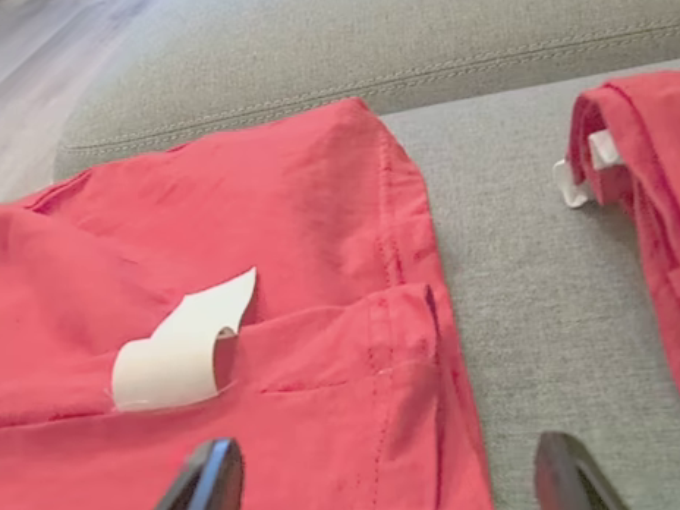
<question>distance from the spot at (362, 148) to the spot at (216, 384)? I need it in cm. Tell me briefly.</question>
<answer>From the spot at (362, 148) to the spot at (216, 384) it is 11.8 cm.</answer>
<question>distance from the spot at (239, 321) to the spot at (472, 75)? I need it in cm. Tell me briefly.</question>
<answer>From the spot at (239, 321) to the spot at (472, 75) it is 34.1 cm.</answer>
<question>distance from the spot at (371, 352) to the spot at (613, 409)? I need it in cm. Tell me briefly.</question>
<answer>From the spot at (371, 352) to the spot at (613, 409) it is 5.8 cm.</answer>
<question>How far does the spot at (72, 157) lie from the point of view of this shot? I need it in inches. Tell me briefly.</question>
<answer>The range from the camera to the spot at (72, 157) is 22.6 in.</answer>
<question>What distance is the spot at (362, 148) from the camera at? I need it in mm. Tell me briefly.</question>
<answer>In camera coordinates, the spot at (362, 148) has a depth of 265 mm.</answer>
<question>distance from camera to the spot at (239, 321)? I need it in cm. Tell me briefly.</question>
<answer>Along the camera's viewing axis, the spot at (239, 321) is 19.3 cm out.</answer>
